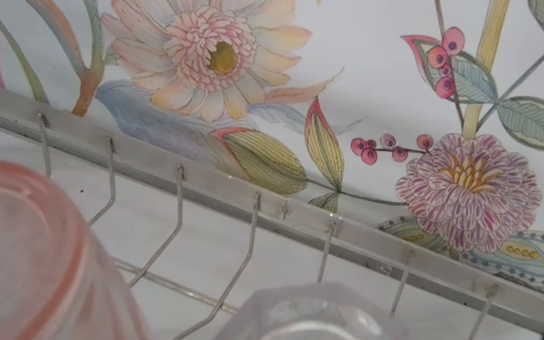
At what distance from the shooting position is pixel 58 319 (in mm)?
83

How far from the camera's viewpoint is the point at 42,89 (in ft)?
1.144

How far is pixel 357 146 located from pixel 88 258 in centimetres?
19.3

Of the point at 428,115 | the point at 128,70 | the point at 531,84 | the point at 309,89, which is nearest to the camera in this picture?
the point at 531,84

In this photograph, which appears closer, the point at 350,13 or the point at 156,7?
the point at 350,13

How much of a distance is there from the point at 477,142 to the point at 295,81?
0.120m

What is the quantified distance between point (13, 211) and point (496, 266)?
0.891 feet

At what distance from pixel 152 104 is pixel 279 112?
0.099 metres

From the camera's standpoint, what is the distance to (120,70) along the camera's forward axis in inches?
11.97

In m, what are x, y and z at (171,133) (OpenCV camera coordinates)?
(-0.070, -0.027, 0.317)

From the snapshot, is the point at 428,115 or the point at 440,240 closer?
the point at 428,115

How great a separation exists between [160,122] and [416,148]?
189 millimetres

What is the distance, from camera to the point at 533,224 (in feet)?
0.769

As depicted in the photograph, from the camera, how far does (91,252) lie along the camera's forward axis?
0.305 feet

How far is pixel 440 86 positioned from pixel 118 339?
18.9 cm

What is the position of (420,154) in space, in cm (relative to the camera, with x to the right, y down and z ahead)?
(9.7, -1.0, 24.1)

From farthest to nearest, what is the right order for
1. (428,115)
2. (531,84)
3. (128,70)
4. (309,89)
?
(128,70)
(309,89)
(428,115)
(531,84)

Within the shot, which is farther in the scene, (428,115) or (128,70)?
(128,70)

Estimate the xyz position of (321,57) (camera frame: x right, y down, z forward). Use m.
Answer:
(0.031, -0.064, 0.234)

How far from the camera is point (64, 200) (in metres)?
0.097

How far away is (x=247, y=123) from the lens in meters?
0.283

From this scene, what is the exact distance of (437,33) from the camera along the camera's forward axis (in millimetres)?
196

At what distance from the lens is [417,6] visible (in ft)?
0.634
